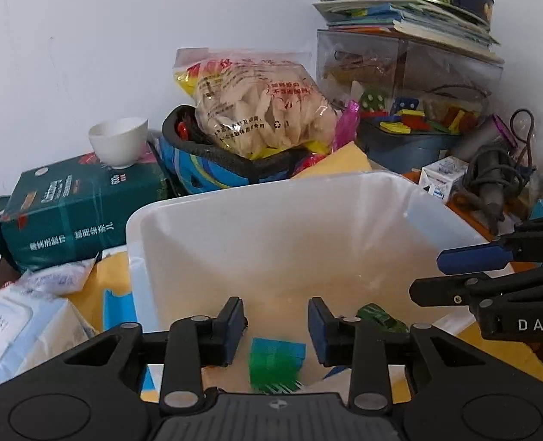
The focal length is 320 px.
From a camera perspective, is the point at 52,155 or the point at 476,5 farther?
the point at 52,155

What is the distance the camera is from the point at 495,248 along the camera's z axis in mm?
174

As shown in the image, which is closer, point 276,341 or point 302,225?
point 276,341

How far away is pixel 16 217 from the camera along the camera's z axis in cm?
33.2

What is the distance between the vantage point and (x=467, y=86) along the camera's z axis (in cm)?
49.2

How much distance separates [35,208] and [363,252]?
0.431 metres

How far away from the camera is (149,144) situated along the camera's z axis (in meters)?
0.539

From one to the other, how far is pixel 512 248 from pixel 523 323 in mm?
84

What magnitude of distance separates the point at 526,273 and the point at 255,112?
1.332 feet

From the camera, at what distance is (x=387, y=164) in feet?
1.881

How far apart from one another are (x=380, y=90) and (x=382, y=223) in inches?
10.73

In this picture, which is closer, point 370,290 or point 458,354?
point 458,354

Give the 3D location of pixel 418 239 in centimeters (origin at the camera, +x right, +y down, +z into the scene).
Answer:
(14.9, 1.8, 30.3)

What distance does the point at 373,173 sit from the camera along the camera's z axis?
31.5cm

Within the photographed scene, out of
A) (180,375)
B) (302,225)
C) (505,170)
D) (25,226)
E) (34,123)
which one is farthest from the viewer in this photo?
(34,123)

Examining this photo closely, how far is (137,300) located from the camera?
0.163 m

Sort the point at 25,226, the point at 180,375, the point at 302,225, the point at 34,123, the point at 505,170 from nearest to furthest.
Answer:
the point at 180,375
the point at 302,225
the point at 25,226
the point at 505,170
the point at 34,123

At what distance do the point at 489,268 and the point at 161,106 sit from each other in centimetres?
55.8

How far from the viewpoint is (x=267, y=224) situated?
29.1cm

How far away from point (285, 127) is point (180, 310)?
0.307 metres

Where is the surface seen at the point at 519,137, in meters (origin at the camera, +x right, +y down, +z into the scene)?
(0.466, -0.163, 0.460)

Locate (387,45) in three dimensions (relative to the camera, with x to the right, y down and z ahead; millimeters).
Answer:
(169, -259, 402)

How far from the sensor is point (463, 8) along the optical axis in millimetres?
334
